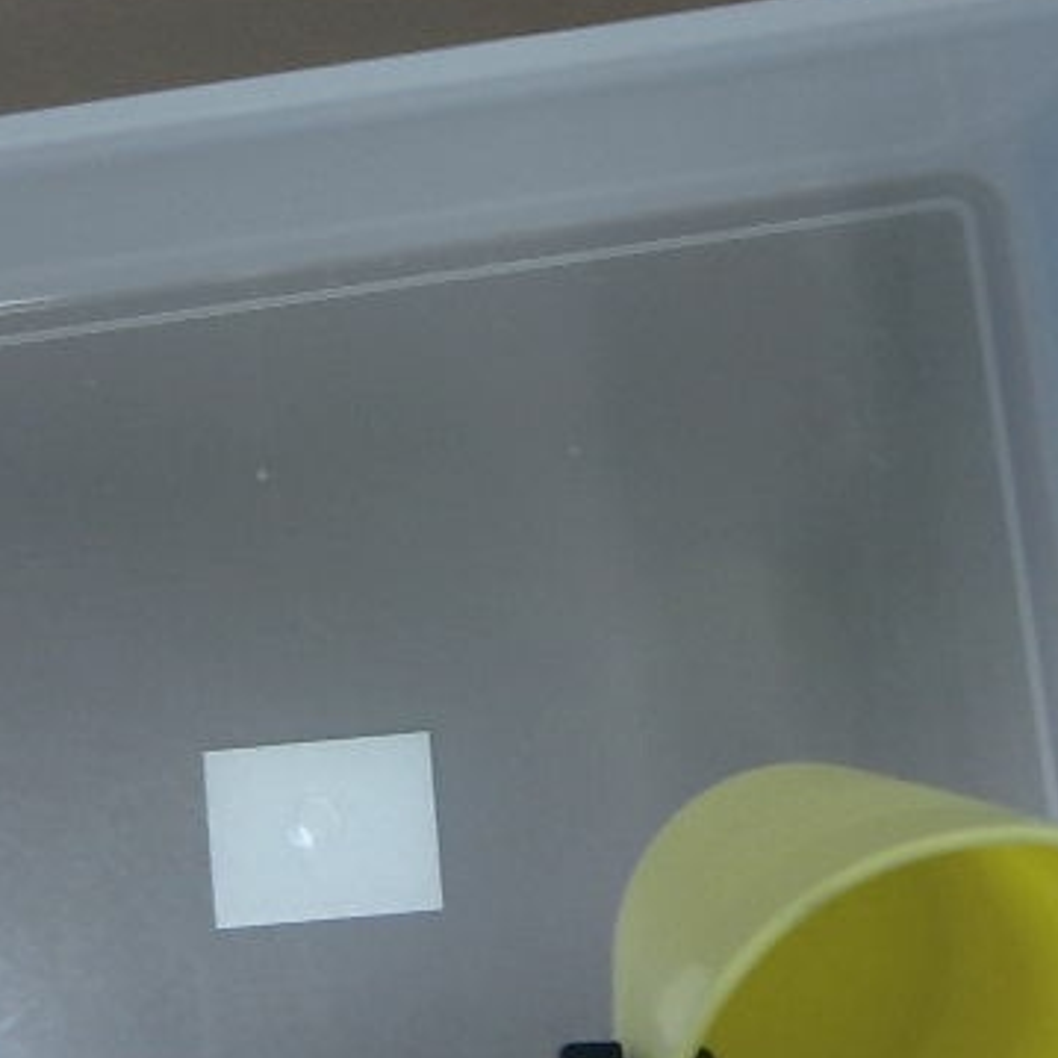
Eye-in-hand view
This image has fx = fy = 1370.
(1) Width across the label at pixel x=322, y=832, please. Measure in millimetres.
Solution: My estimate is 44 millimetres.
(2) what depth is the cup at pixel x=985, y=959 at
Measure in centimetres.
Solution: Somewhere near 21.1 centimetres.
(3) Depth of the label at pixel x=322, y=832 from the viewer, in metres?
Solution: That's 0.266 metres.
